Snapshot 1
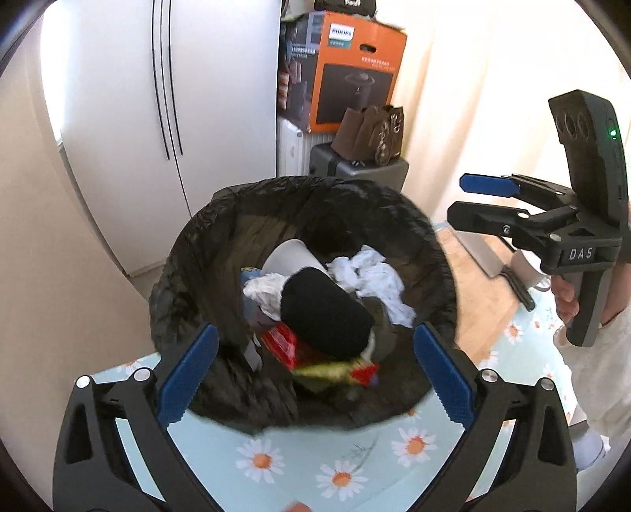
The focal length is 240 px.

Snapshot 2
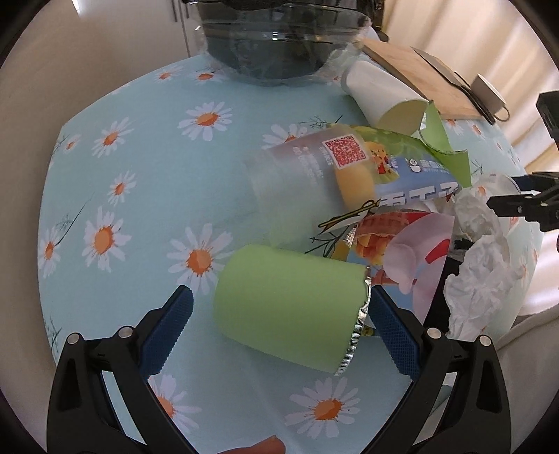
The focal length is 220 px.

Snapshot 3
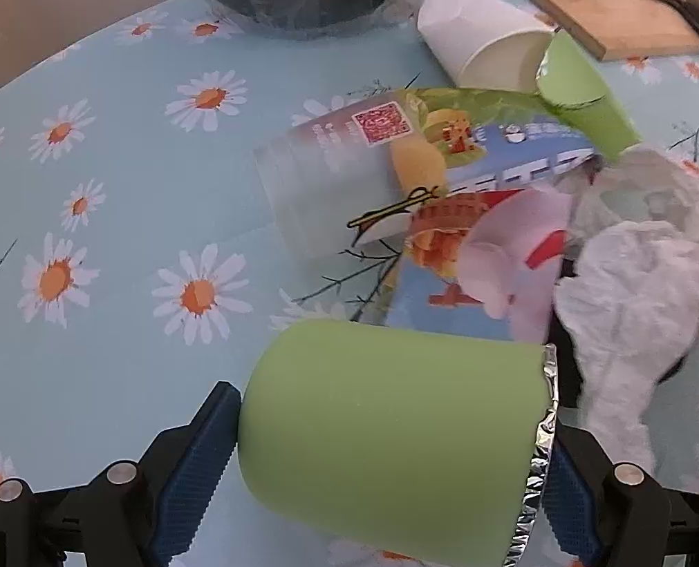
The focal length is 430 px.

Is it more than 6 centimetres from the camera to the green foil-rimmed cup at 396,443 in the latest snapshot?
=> Yes
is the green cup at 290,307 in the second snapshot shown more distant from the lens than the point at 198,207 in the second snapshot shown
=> No
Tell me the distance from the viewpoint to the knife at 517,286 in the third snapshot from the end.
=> Somewhere near 37.6 centimetres.
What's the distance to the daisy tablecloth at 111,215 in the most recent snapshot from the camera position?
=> That's 23.1 centimetres.
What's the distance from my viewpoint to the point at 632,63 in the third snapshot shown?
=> Estimated at 29.6 centimetres.
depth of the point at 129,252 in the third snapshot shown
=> Depth: 22.1 centimetres.
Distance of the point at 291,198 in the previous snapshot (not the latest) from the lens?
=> Its depth is about 11.0 centimetres.
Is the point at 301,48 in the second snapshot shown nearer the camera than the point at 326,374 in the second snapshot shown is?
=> No
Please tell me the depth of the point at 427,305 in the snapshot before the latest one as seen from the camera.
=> 10.9 centimetres, roughly.
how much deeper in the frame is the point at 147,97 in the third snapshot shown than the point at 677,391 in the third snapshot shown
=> The point at 147,97 in the third snapshot shown sits 8.7 centimetres further back.
